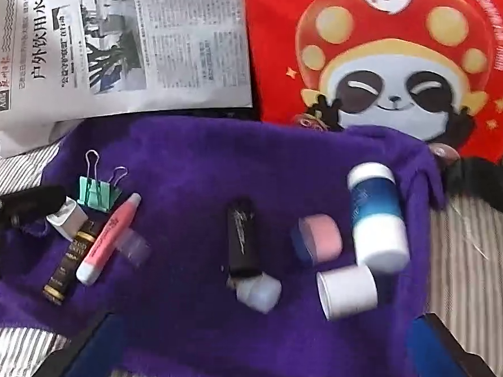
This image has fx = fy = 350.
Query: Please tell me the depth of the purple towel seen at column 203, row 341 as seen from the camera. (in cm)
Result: Its depth is about 21.5 cm.
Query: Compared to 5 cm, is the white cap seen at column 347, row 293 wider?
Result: No.
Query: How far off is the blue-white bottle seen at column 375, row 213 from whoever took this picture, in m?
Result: The camera is 0.220 m from the blue-white bottle seen at column 375, row 213.
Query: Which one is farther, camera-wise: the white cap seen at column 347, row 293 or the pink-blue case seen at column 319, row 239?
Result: Farther: the pink-blue case
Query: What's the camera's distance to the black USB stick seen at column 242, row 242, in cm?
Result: Around 22.7 cm.
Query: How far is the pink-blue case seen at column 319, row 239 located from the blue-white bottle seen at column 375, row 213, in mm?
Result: Roughly 42 mm.
